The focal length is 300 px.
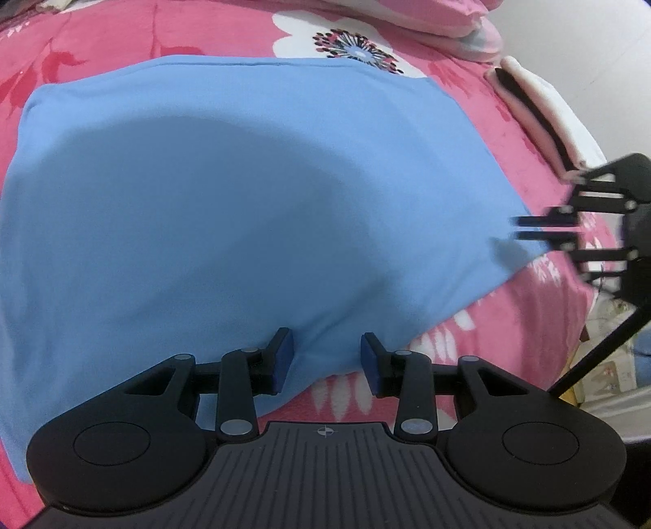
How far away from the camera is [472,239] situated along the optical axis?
0.219 metres

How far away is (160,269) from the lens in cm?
12.9

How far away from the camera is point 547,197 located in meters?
0.337

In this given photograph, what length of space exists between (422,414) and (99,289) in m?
0.139

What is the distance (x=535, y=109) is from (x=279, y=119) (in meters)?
0.477

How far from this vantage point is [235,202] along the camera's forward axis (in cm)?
15.8

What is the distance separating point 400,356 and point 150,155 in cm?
16.7

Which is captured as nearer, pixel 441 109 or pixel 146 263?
pixel 146 263

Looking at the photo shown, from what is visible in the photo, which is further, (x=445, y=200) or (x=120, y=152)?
(x=445, y=200)

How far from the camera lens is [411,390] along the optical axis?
0.076 metres

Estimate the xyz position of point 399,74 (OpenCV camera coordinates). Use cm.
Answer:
(9.0, -23.7, 31.5)

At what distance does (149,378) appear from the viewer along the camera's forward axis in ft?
0.241

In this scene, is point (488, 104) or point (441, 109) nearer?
point (441, 109)

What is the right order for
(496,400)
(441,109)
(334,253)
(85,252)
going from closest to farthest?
1. (496,400)
2. (85,252)
3. (334,253)
4. (441,109)

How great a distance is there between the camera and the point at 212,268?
140 mm

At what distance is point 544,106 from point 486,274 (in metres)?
0.403

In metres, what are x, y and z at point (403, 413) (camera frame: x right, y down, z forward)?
(0.018, 0.035, 0.066)

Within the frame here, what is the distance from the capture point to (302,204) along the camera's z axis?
173 millimetres

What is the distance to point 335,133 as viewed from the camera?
0.209 metres

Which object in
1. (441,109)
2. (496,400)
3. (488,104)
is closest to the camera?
(496,400)

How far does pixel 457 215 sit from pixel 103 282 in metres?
0.237

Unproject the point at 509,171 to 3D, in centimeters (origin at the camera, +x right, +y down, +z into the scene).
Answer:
(22.2, -11.7, 31.0)

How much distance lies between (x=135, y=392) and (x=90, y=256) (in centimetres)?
8.8
